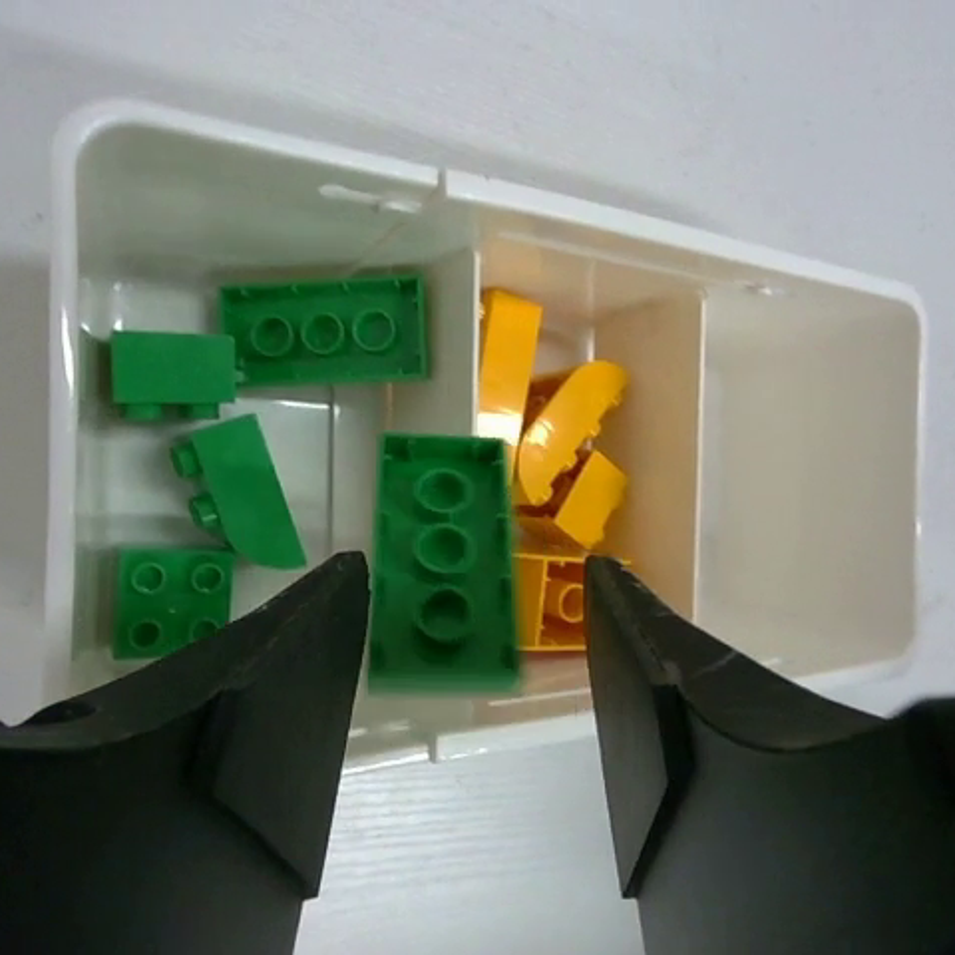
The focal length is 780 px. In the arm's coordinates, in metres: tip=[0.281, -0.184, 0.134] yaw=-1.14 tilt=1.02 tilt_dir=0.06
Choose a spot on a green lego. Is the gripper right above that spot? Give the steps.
Green lego: at (442, 615)
Spot straight below the gripper: (472, 571)
Error right in the picture ≈ -0.006 m
Error up in the picture ≈ -0.009 m
Picture right, in the arm's axes = (cos(yaw), sin(yaw)) = (cos(-1.14), sin(-1.14)) = (0.418, -0.909)
Picture up, in the arm's axes = (-sin(yaw), cos(yaw)) = (0.909, 0.418)
Move = error right · picture right + error up · picture up = -0.006 · (0.418, -0.909) + (-0.009) · (0.909, 0.418) = (-0.011, 0.002) m
Goal = tip + move = (0.281, -0.184) + (-0.011, 0.002) = (0.270, -0.182) m
Distance to move = √((-0.011)² + 0.002²) = 0.011 m
Lined up (within 0.02 m)? 0.011 < 0.02, so yes
